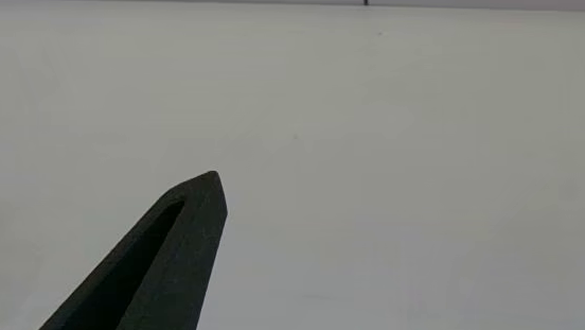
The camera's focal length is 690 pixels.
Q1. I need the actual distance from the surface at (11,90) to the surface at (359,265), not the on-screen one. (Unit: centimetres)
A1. 36.9 cm

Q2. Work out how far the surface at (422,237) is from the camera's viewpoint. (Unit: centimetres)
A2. 43.2 cm

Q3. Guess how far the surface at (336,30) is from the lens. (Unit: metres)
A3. 0.674 m

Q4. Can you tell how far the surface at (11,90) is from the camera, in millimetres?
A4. 634 mm

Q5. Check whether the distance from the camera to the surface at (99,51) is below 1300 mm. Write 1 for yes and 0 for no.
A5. 1

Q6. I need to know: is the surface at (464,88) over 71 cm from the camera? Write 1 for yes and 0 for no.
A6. 0

